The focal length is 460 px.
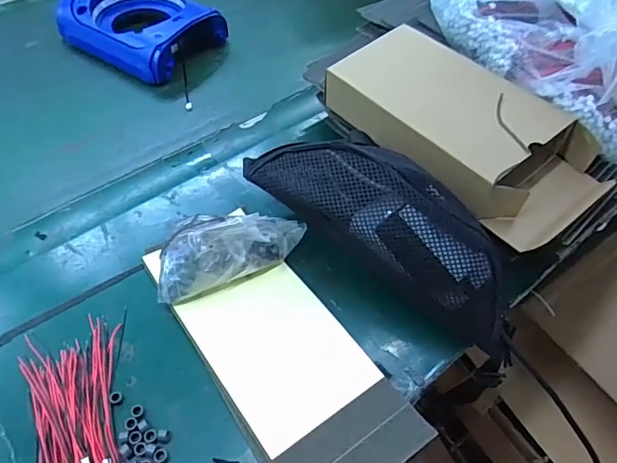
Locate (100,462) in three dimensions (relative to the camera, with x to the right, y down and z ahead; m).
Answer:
(-0.161, 0.179, 0.340)

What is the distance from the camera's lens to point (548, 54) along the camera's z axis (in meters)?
0.49

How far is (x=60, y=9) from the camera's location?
69.2 centimetres

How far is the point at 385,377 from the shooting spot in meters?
0.41

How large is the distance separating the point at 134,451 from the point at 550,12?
1.923 feet

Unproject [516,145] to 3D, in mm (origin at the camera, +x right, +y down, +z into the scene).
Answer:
(194, -80, 451)

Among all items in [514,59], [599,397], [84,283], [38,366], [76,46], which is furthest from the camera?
[599,397]

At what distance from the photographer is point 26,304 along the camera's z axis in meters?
0.43

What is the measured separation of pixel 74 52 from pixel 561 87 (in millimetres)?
666

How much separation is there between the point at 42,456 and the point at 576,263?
0.76m

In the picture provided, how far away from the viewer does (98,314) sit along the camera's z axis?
0.43 m

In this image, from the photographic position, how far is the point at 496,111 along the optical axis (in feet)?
1.56

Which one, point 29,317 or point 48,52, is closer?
point 29,317

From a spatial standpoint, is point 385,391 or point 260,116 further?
point 260,116

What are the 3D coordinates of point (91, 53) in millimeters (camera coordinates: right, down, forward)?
(-329, -267, 695)

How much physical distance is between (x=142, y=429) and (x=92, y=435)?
4.0 centimetres

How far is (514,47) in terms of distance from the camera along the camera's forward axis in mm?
489

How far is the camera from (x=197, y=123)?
0.61 m

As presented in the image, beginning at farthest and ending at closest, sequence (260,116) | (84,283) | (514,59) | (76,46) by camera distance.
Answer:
1. (76,46)
2. (260,116)
3. (514,59)
4. (84,283)

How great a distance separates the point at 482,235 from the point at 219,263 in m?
0.23

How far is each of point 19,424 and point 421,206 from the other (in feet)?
1.26

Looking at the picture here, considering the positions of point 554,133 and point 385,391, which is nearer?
point 385,391

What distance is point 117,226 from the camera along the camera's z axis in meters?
0.49
